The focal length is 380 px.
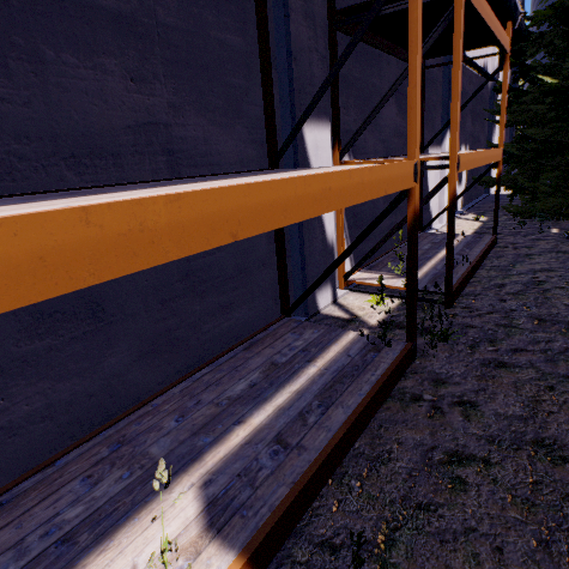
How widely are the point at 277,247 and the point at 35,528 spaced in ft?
11.9

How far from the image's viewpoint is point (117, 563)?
229 cm

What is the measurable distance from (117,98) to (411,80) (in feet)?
8.81

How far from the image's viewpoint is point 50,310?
3036 millimetres

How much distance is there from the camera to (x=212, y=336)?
4.49m

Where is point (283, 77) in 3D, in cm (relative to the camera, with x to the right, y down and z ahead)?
(-1, -267, 476)

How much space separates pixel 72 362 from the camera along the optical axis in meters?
3.23

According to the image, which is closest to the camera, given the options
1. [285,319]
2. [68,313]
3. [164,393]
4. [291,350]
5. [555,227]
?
[68,313]

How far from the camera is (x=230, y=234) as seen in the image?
1.78m

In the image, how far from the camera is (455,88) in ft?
15.7

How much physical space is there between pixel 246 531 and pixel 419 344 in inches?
125

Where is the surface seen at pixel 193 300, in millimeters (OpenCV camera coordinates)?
(-981, 155, 4186)

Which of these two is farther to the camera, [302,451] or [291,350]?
[291,350]

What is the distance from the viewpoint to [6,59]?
2.56 meters

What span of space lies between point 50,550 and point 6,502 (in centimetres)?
65

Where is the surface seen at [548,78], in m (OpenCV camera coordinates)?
(7.38, -5.78, 10.22)

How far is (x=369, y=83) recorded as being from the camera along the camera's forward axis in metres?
6.92

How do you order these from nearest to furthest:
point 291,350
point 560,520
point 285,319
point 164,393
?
point 560,520 < point 164,393 < point 291,350 < point 285,319

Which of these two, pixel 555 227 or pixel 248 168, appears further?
pixel 555 227

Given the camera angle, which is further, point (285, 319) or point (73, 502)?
point (285, 319)

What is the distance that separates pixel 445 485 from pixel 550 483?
74 cm

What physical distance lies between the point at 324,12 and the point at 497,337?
4.94 metres

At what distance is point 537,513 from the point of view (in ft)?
8.46
